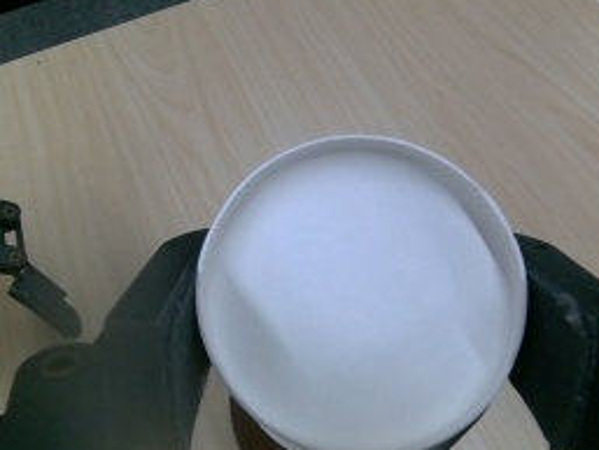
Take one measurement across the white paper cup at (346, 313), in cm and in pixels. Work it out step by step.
True size ≈ 5.2 cm
Edge pixels: (249, 411), (475, 185)
Size in pixels = √((475 - 249)² + (411 - 185)²) = 320 px
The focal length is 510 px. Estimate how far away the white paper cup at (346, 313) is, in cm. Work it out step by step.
Depth = focal length × true size / size in pixels = 510 × 5.2 / 320 = 8.3 cm
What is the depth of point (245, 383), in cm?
7.8
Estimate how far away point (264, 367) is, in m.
0.079
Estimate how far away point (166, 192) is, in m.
0.335
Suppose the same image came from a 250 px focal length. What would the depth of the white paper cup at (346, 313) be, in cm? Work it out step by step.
Depth = focal length × true size / size in pixels = 250 × 5.2 / 320 = 4.1 cm
